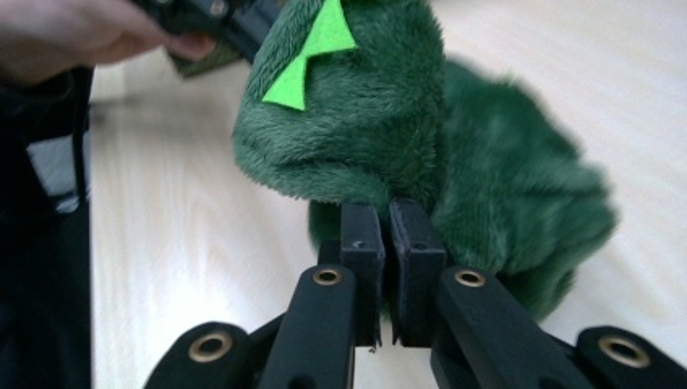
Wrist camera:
Find the distance between the surface at [209, 109] and the surface at [221, 28]. Report lengths in cm.
=> It comes to 15.0 cm.
Find out if the surface at [177, 230] is farther than 10 cm from the camera
Return a boolean.
=> true
Say how far the surface at [344, 300] is from the surface at [177, 230]. Report lengths in cm.
=> I'd say 18.9 cm.
The surface at [430, 277] and the surface at [600, 216]: how much farther off is the second one? Report lengths in cm.
=> My estimate is 2.5 cm.
What is the true 3D distance from the surface at [430, 277] to the surface at [488, 321]? Report lengths in cm.
=> They're about 1.7 cm apart.
How far off is the surface at [221, 28] from whoever took this picture? Report lengths in cm.
=> Estimated at 15.9 cm.
I'd like to know which is nearer the camera: the surface at [209, 109] or the surface at [344, 300].
=> Pretty sure it's the surface at [344, 300].
